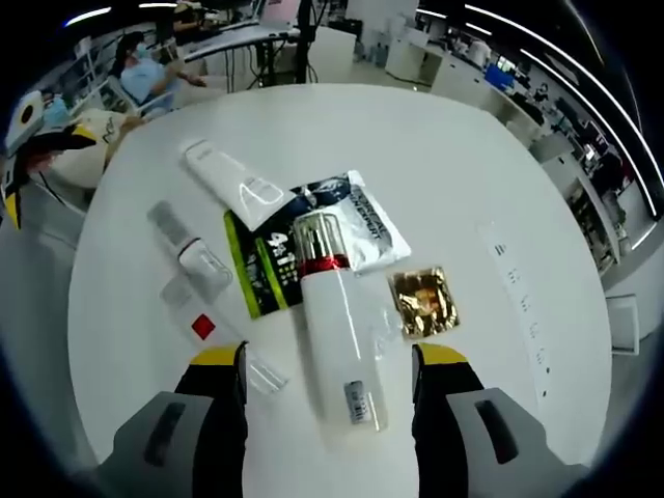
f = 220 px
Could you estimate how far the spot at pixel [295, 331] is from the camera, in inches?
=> Around 6.6 in.
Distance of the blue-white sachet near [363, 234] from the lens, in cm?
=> Somewhere near 21.1 cm.
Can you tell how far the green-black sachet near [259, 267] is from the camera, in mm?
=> Depth: 188 mm.
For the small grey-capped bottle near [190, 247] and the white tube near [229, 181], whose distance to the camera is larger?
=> The white tube is farther.
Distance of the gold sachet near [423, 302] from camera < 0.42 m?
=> Yes
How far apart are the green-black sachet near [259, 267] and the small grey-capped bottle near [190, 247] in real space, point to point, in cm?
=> Around 6.5 cm.
